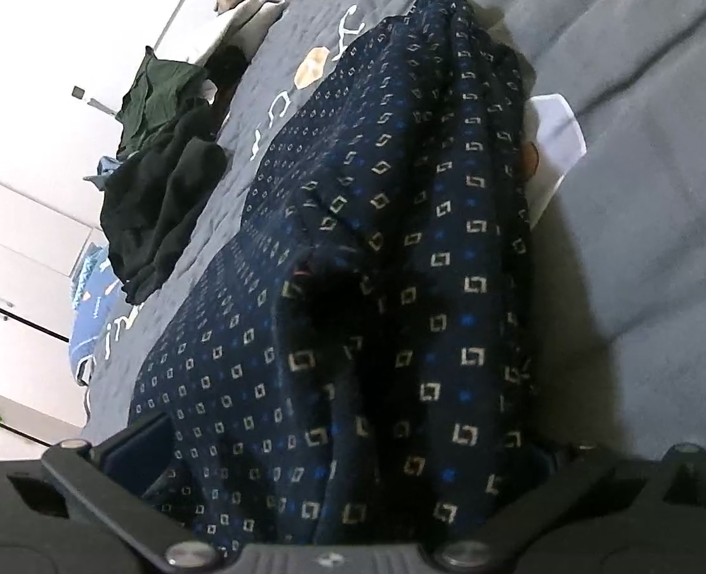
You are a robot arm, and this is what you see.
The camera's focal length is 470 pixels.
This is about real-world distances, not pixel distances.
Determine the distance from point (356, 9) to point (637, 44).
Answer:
377 millimetres
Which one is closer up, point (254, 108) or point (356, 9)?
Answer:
Point (356, 9)
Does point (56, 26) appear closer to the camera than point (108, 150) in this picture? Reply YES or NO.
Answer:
YES
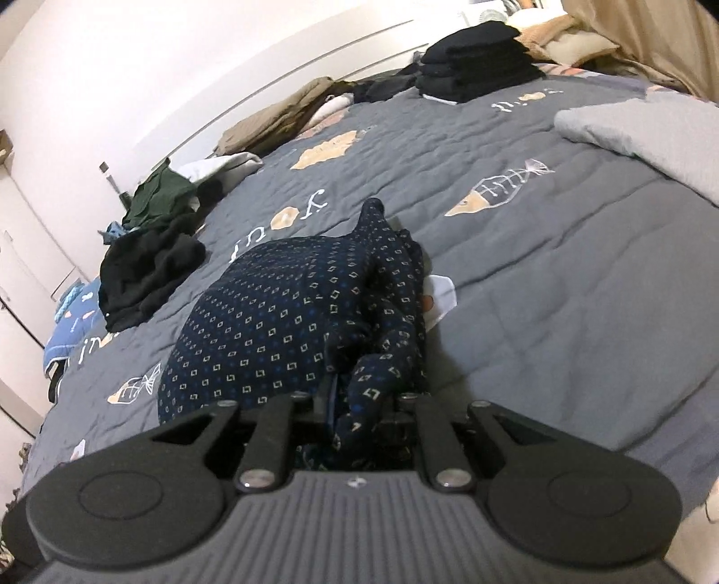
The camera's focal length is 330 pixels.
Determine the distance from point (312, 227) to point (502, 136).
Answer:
318 millimetres
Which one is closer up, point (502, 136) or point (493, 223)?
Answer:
Point (493, 223)
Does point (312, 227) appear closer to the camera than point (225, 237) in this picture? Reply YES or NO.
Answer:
YES
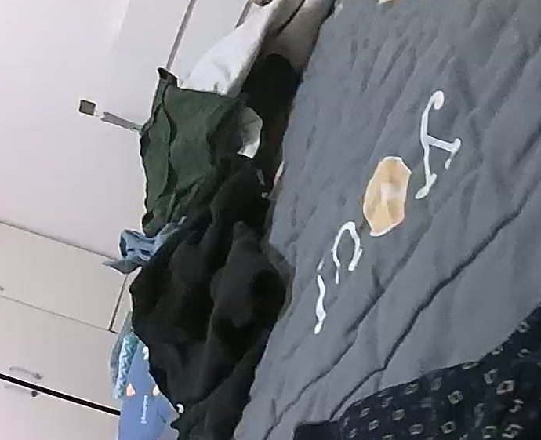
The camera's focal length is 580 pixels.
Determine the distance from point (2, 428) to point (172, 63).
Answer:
1477 millimetres
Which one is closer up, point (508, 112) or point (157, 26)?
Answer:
Point (508, 112)
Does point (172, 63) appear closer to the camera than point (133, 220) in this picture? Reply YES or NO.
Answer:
YES
